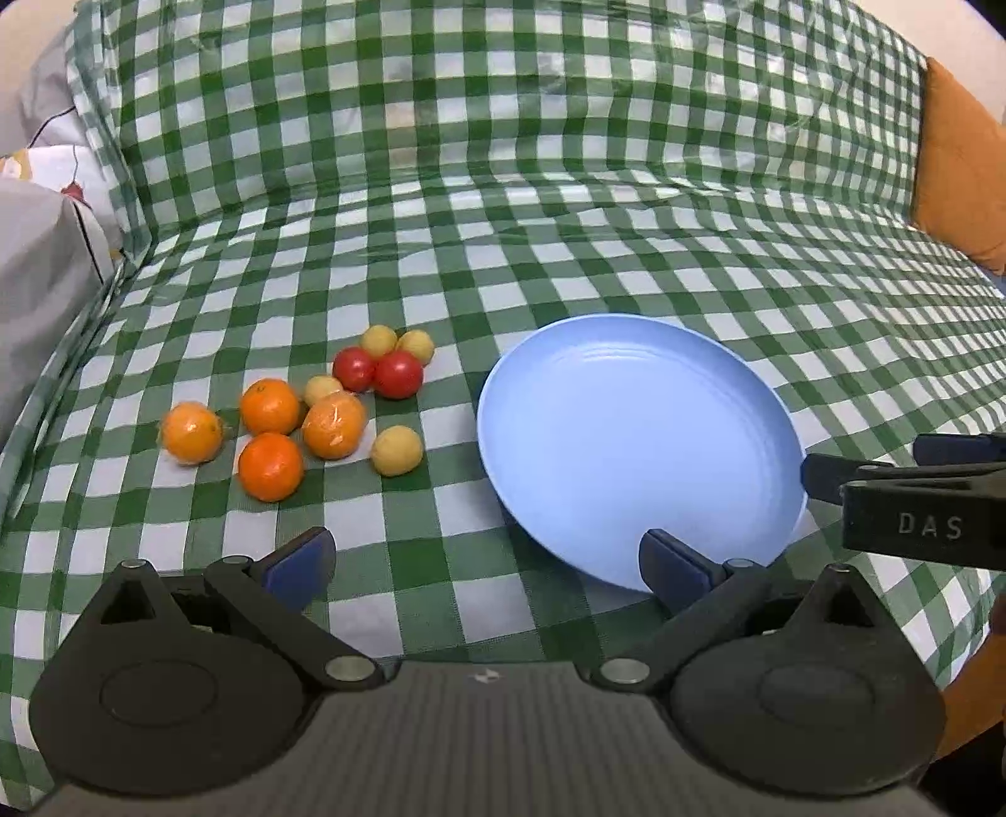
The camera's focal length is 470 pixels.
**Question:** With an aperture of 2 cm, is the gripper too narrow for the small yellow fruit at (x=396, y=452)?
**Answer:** Yes

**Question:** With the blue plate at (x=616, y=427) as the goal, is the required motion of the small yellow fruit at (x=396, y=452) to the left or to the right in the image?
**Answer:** Right

